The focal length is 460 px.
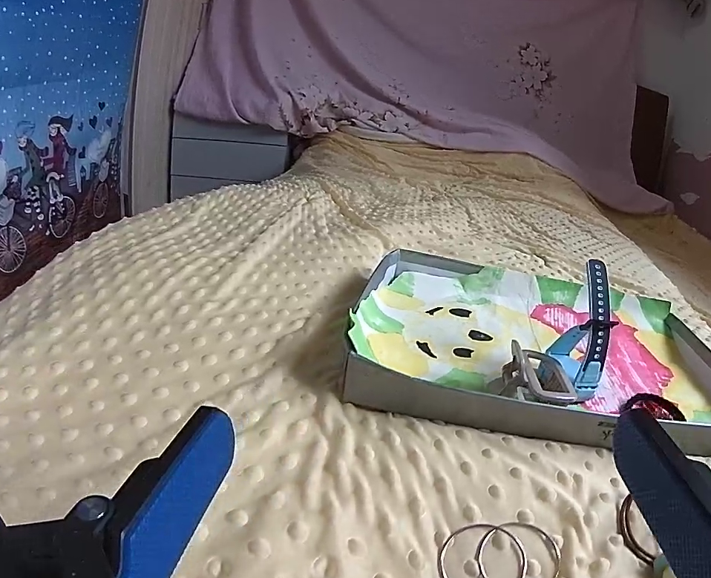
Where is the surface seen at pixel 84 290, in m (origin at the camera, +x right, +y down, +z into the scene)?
(-0.231, 0.002, 0.339)

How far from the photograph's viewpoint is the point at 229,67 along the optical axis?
4.340 feet

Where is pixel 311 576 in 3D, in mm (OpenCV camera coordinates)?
(-24, 125, 172)

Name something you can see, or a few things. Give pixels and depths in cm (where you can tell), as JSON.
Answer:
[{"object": "blue watch", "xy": [584, 358]}, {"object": "shallow grey box", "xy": [467, 410], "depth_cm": 26.9}, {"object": "pink sheet", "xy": [417, 38], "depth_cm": 150.1}, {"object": "dark hair tie", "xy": [657, 406]}, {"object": "yellow dotted blanket", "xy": [134, 358], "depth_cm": 28.4}]

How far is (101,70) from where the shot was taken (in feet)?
2.790

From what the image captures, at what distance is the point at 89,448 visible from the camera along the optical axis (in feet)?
0.670

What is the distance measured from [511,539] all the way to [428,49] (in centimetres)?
166.7

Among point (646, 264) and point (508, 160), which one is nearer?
point (646, 264)

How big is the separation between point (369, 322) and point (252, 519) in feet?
0.649

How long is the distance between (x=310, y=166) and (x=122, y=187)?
1.906 feet

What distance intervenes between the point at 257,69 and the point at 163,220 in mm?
1002

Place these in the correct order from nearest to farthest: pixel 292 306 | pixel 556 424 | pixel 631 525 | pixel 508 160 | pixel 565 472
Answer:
pixel 631 525 → pixel 565 472 → pixel 556 424 → pixel 292 306 → pixel 508 160

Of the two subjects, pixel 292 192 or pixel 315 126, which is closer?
pixel 292 192

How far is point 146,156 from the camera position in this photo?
4.222 ft

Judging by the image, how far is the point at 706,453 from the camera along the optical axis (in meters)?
0.249

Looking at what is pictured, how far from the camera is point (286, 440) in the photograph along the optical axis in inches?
9.76

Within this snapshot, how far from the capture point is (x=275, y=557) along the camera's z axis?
0.177 m

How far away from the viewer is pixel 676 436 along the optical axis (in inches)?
9.65
